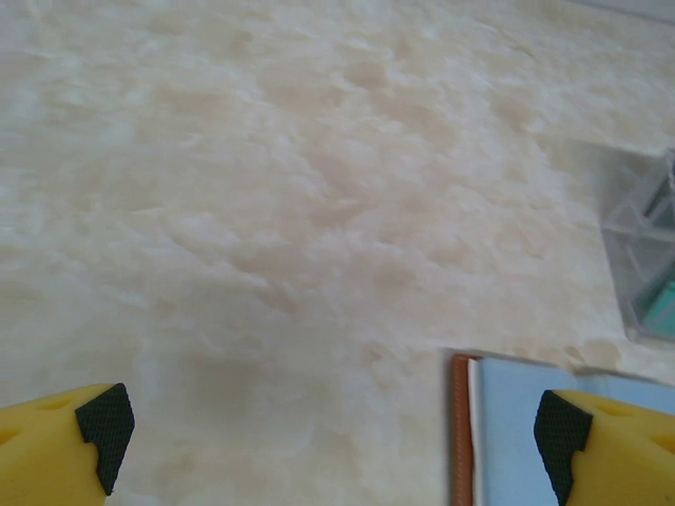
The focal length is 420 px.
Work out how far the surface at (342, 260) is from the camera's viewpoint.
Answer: 10.5 inches.
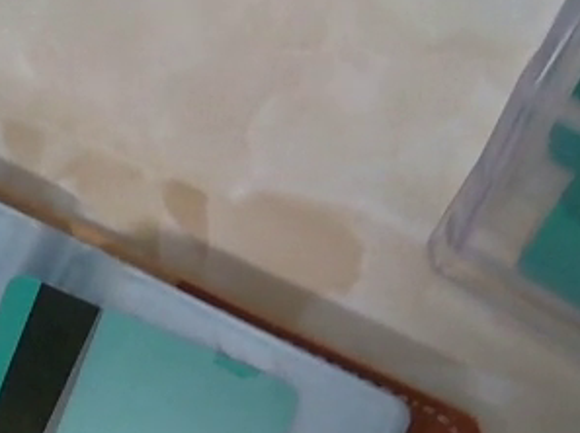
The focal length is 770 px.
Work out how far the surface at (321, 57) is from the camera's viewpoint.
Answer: 5.7 inches.
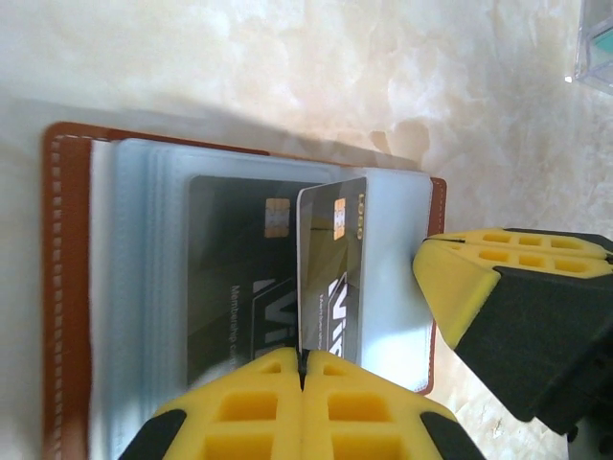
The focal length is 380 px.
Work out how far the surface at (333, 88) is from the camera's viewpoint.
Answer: 5.3 inches.
